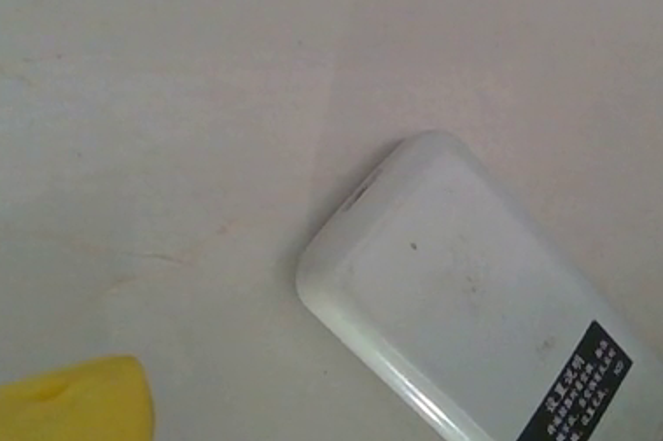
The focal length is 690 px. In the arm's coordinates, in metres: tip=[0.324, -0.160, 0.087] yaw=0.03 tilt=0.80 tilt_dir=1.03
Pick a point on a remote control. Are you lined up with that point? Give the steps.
Remote control: pixel (462, 300)
Spot straight below the gripper: (277, 343)
Offset right in the image ≈ 0.038 m
Offset up in the image ≈ 0.010 m
Image right, in the arm's axes = (cos(yaw), sin(yaw)) = (cos(0.03), sin(0.03)) = (1.000, 0.030)
Image up, in the arm's axes = (-sin(yaw), cos(yaw)) = (-0.030, 1.000)
Move = offset right × image right + offset up × image up = 0.038 × (1.000, 0.030) + 0.010 × (-0.030, 1.000) = (0.038, 0.011) m
Target = tip + move = (0.324, -0.160) + (0.038, 0.011) = (0.362, -0.149) m
Length of the move = √(0.038² + 0.011²) = 0.040 m
Lined up (within 0.02 m)? 0.040 ≥ 0.02, so no
